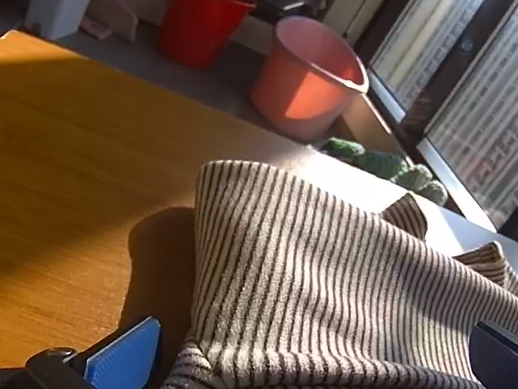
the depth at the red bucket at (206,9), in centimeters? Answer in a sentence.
From the lens, the red bucket at (206,9) is about 164.4 centimeters away.
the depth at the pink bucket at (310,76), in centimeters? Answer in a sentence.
From the lens, the pink bucket at (310,76) is about 162.4 centimeters away.
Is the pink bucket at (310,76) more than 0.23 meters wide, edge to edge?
yes
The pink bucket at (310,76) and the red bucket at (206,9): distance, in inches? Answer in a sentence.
The segment joining the pink bucket at (310,76) and the red bucket at (206,9) has a length of 18.8 inches.
